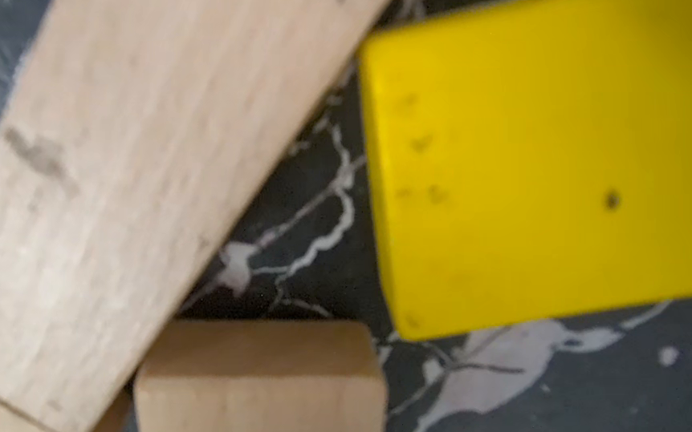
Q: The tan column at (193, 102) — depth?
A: 5.4 cm from the camera.
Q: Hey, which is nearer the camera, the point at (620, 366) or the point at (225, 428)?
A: The point at (225, 428) is nearer the lens.
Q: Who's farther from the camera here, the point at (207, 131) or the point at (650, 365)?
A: The point at (650, 365), by depth.
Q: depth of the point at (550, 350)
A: It's about 7.8 cm away.
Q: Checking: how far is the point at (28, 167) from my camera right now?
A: Around 5.4 cm.
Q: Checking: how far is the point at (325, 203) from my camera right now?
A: 7.0 cm from the camera.
